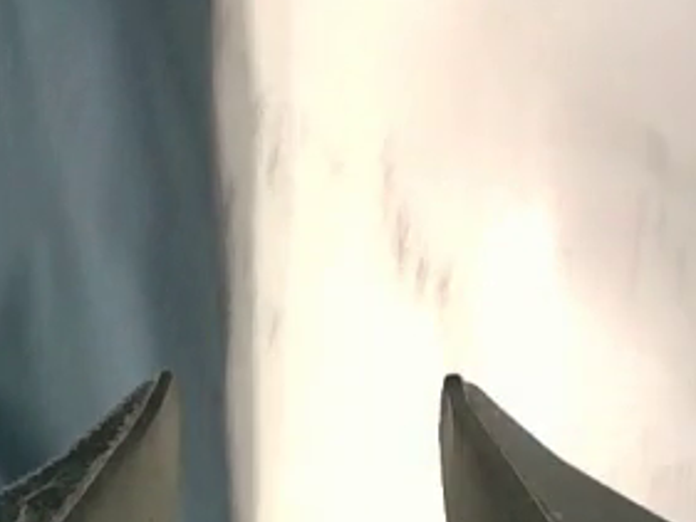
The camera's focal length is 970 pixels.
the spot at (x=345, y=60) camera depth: 229mm
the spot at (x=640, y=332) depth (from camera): 201mm
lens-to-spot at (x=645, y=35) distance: 192mm
